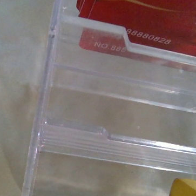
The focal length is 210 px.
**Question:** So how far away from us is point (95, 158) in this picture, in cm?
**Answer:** 12.4

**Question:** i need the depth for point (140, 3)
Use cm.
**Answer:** 7.1

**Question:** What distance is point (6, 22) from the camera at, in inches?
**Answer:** 4.6

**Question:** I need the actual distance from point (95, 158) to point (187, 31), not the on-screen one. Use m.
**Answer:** 0.081

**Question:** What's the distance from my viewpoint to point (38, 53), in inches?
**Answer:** 4.7

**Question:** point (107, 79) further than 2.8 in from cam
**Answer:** yes

